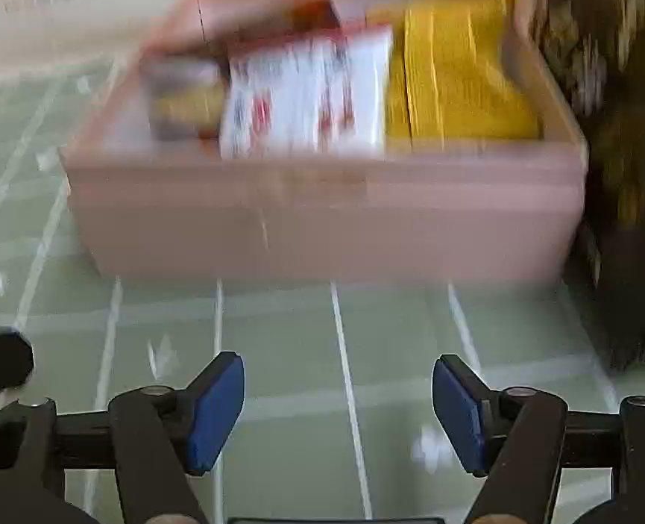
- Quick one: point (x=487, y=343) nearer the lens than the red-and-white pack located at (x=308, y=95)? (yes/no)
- yes
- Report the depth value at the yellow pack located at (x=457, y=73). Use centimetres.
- The yellow pack located at (x=457, y=73) appears at a camera distance of 23.2 cm.
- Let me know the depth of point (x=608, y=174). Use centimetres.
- Point (x=608, y=174) has a depth from the camera of 18.5 cm.
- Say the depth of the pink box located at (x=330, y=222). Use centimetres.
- The distance between the lens and the pink box located at (x=330, y=222) is 20.5 cm.
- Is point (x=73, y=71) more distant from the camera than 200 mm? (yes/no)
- yes
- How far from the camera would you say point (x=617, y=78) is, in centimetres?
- From the lens, point (x=617, y=78) is about 19.2 cm away.
